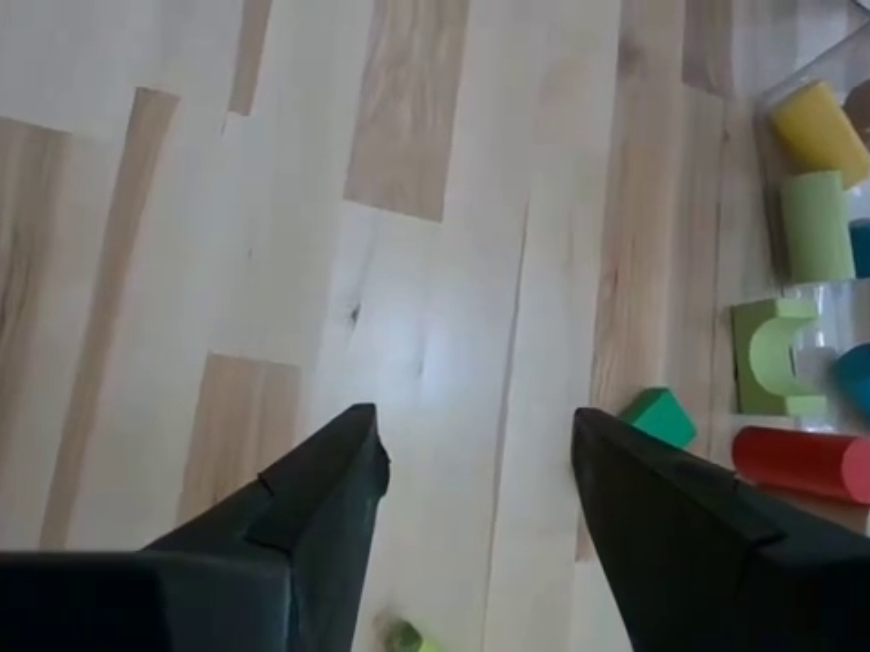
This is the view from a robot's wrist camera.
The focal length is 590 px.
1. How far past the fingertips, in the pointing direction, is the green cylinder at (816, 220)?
8.8 in forward.
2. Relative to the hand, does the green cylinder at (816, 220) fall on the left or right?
I'm going with right.
